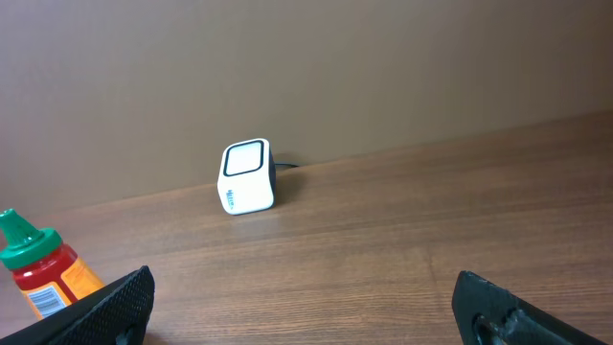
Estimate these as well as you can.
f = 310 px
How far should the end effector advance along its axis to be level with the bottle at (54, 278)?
13 centimeters.
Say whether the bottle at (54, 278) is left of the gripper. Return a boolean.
True
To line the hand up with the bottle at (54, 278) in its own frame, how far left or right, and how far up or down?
21 centimeters left, 12 centimeters down.
